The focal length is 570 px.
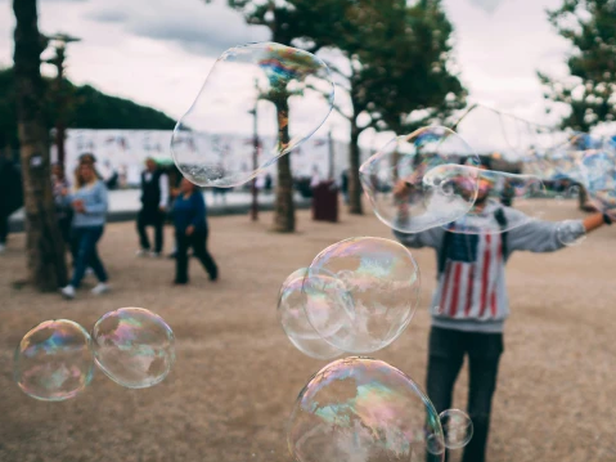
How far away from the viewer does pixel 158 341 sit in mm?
3773

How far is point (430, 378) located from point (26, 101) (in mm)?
7346

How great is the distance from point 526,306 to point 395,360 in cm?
325

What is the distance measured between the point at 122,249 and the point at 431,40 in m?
12.0

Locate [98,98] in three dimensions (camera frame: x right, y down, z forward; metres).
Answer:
(-25.36, -16.37, 75.50)

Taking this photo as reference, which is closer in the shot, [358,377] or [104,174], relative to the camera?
[358,377]

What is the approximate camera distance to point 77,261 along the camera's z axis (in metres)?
8.52

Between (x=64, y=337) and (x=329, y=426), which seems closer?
(x=329, y=426)

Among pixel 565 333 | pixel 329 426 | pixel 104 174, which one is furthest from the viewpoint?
pixel 104 174

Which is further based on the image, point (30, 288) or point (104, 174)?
point (104, 174)

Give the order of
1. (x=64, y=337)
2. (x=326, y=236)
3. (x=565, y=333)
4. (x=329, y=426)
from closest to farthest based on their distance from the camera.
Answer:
(x=329, y=426), (x=64, y=337), (x=565, y=333), (x=326, y=236)

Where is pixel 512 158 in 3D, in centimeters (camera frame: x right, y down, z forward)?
(152, -54, 407)

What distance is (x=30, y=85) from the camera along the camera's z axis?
27.7ft

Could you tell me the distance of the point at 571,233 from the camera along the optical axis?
295cm

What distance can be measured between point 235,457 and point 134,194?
3267 cm

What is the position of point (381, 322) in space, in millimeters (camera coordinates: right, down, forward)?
(385, 472, 2918)

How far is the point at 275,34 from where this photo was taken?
49.2 ft

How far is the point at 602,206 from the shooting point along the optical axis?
3.43 m

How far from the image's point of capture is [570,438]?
4.04 metres

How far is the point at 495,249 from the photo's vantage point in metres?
3.11

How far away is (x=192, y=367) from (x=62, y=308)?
299 cm

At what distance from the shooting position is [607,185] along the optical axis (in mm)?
3935

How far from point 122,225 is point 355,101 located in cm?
895
